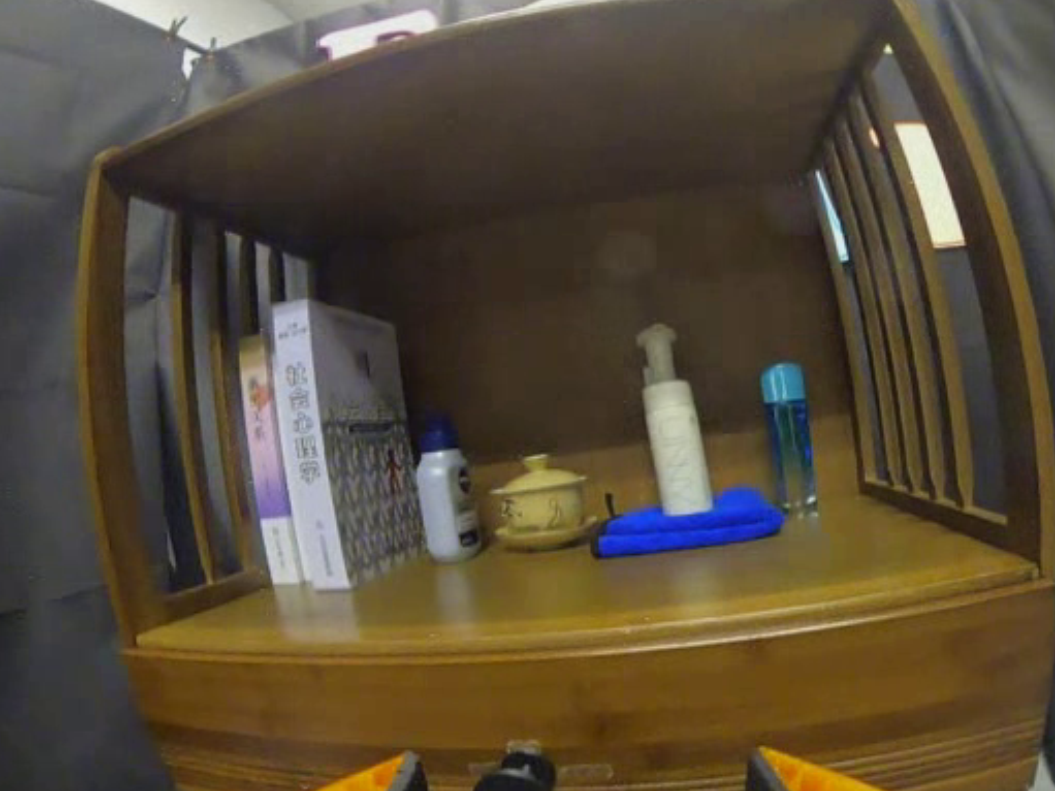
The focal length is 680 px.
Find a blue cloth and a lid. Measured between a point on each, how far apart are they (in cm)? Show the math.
Blue cloth: at (736, 519), depth ~ 47.6 cm
Lid: at (544, 473), depth ~ 55.6 cm
Gap in the image plane ~ 14.6 cm
Depth gap = 55.6 - 47.6 = 8.0 cm
Distance = sqrt(gap in the image plane**2 + depth gap**2) = sqrt(14.6**2 + 8.0**2) = 16.6 cm
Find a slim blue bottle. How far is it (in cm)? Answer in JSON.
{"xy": [781, 385], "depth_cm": 52.8}
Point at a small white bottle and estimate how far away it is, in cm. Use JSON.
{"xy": [442, 484], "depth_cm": 53.7}
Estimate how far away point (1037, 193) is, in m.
0.905
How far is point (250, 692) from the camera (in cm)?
33.7
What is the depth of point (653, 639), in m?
0.308
